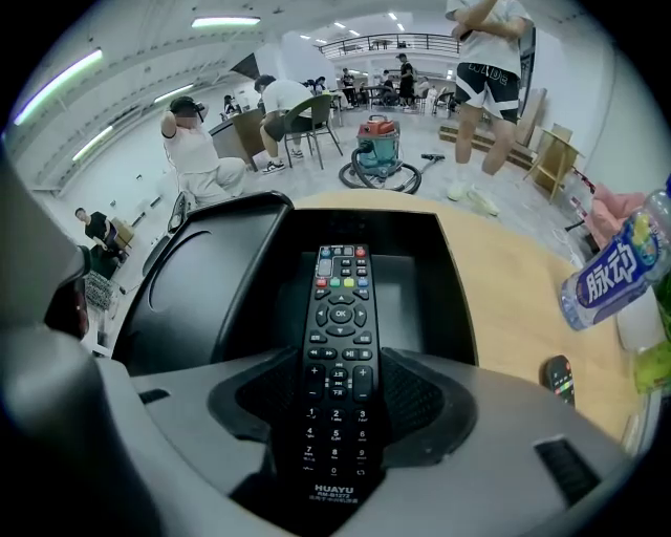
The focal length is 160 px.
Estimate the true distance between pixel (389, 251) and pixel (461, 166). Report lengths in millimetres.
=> Close to 1289 mm.
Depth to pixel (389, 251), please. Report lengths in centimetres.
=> 14.9 cm, roughly.
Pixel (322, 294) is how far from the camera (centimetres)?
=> Estimated at 10.8 cm.
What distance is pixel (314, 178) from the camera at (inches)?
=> 51.4 in.
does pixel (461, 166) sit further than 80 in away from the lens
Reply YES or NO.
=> NO
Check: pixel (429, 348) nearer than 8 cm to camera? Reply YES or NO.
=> NO
